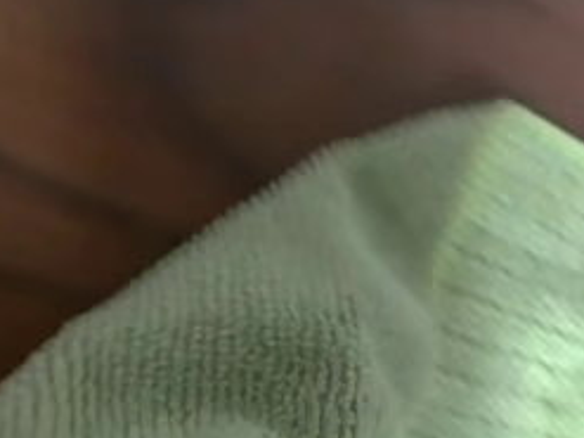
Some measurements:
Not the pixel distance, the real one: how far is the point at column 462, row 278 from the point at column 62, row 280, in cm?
Approximately 8.1 centimetres.
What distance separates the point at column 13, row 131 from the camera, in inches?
Approximately 4.7 inches.
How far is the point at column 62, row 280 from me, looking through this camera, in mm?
Approximately 121 millimetres.
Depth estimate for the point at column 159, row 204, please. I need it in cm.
Approximately 13.1 centimetres.
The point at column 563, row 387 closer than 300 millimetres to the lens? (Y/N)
Y.
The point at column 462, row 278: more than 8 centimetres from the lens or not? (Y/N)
Y.
